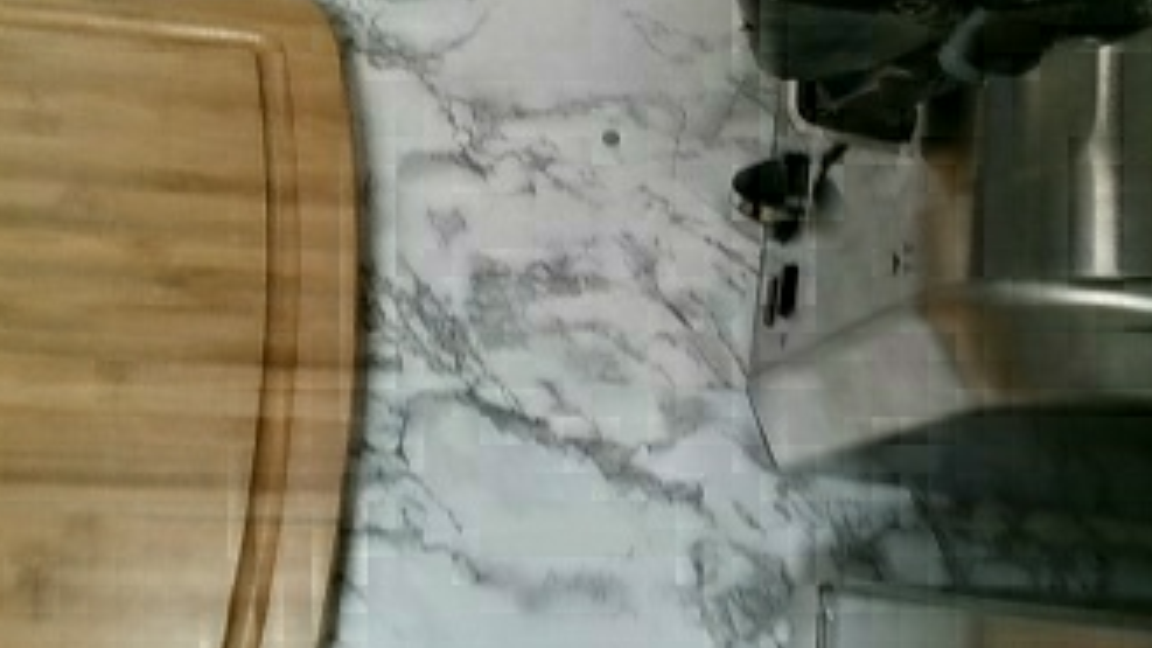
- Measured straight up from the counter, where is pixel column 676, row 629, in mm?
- 0 millimetres.
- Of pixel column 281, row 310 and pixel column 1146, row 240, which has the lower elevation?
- Pixel column 281, row 310.
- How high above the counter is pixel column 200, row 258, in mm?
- 18 millimetres.
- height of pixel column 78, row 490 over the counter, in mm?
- 18 millimetres.
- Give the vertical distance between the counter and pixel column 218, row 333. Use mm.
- 18 millimetres.
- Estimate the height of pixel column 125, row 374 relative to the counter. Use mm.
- 18 millimetres.
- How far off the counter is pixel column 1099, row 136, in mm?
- 178 millimetres.
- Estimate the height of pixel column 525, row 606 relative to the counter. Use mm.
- 0 millimetres.
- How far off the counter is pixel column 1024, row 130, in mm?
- 170 millimetres.
